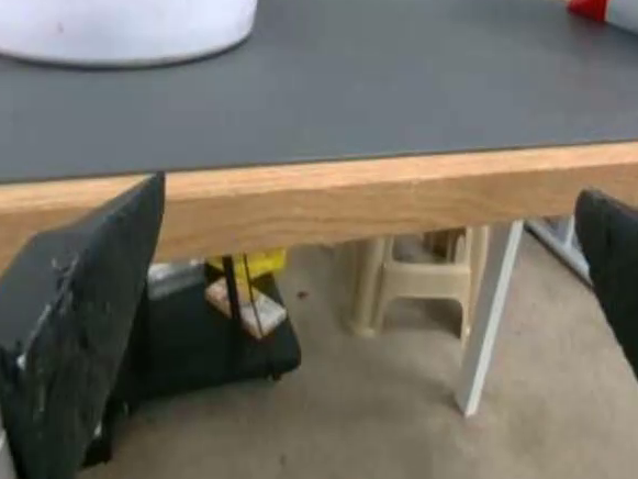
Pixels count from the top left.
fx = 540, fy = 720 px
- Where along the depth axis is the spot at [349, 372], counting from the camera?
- 135.3 cm
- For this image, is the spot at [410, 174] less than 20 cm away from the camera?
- no
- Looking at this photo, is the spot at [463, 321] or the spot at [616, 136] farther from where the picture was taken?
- the spot at [463, 321]
